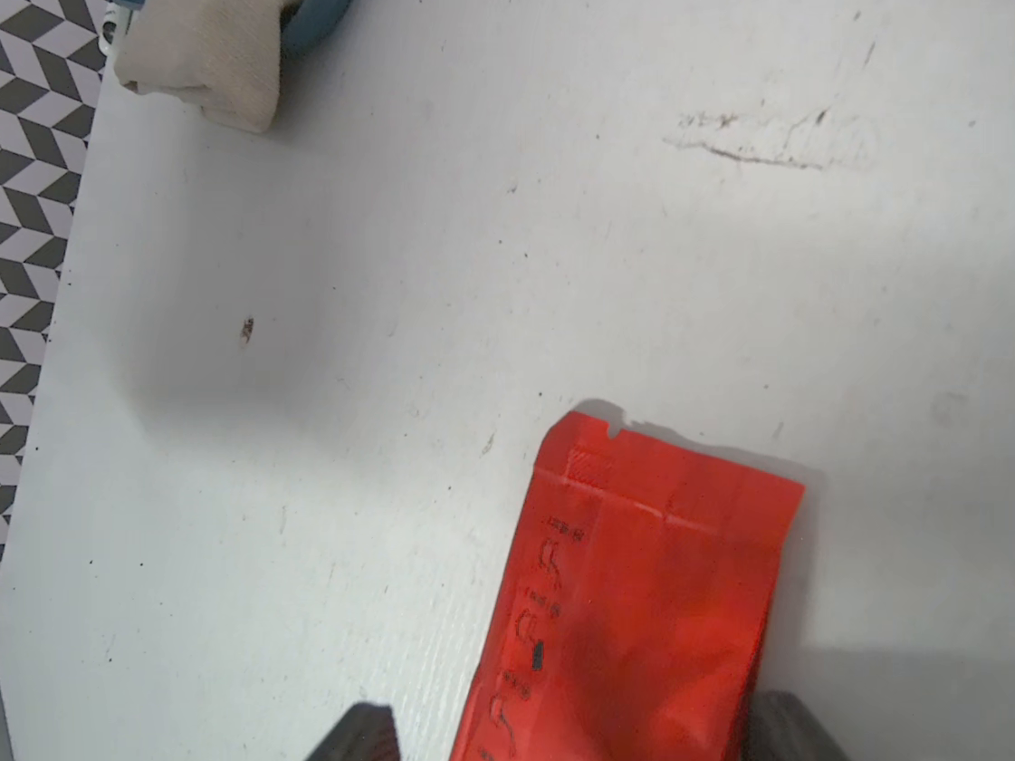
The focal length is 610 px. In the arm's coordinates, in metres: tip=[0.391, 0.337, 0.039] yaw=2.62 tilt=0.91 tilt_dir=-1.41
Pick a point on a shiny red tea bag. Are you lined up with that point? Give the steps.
Shiny red tea bag: at (644, 604)
Spot straight below the gripper: (561, 694)
Offset right in the picture ≈ 0.014 m
Offset up in the picture ≈ 0.014 m
Picture right, in the arm's axes = (cos(yaw), sin(yaw)) = (cos(2.62), sin(2.62)) = (-0.867, 0.498)
Picture up, in the arm's axes = (-sin(yaw), cos(yaw)) = (-0.498, -0.867)
Move = offset right × picture right + offset up × picture up = 0.014 × (-0.867, 0.498) + 0.014 × (-0.498, -0.867) = (-0.019, -0.005) m
New position = tip + move = (0.391, 0.337) + (-0.019, -0.005) = (0.372, 0.332) m
Distance to move = √((-0.019)² + (-0.005)²) = 0.01965 m
Lined up (within 0.02 m)? 0.01965 < 0.02, so yes
